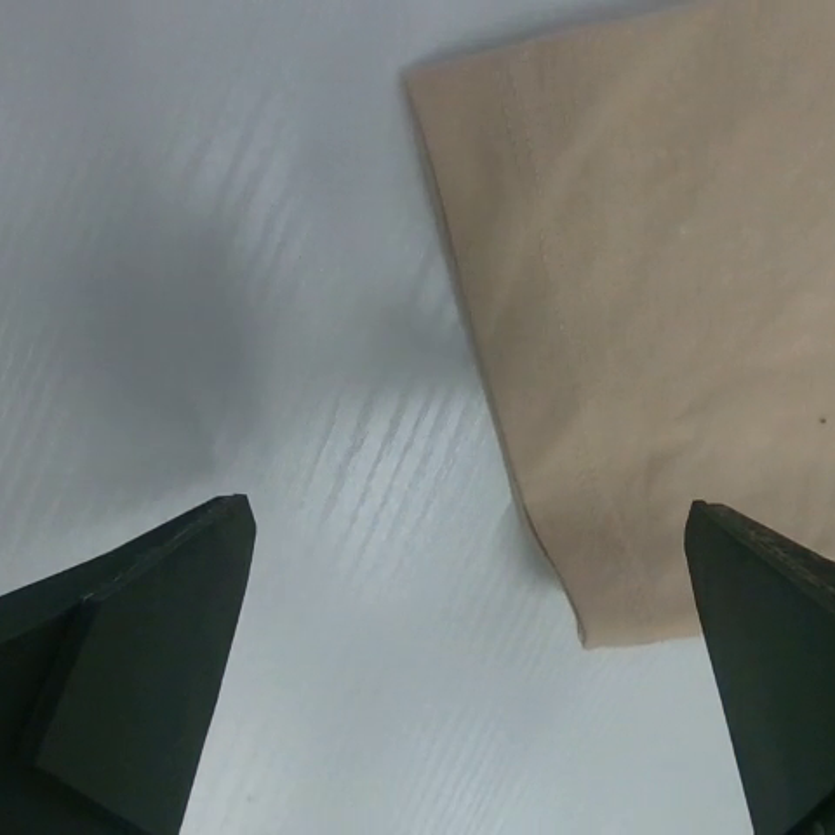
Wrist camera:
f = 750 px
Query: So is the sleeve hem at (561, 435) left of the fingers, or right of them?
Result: right
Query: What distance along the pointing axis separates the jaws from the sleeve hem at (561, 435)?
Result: 0.044 metres
